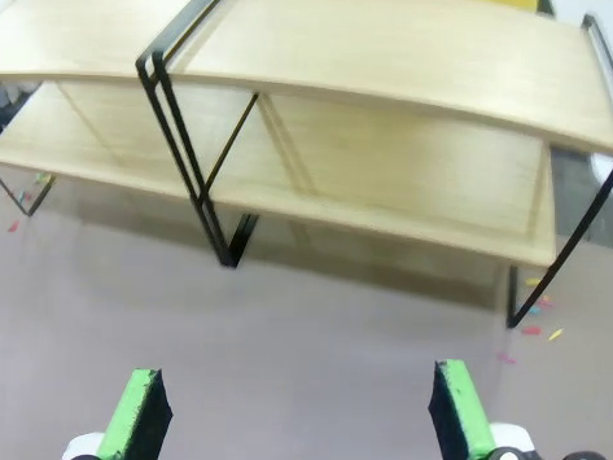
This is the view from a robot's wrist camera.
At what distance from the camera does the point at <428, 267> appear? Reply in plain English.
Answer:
Approximately 64.1 cm.
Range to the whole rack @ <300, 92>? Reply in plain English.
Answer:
Depth: 36.4 cm.
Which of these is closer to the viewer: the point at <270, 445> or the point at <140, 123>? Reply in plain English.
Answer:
The point at <270, 445> is nearer the lens.
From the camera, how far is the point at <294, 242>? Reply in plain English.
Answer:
Close to 67.9 cm.
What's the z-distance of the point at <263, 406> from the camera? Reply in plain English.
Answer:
54.7 cm from the camera.
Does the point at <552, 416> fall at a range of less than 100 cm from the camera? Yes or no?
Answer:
yes
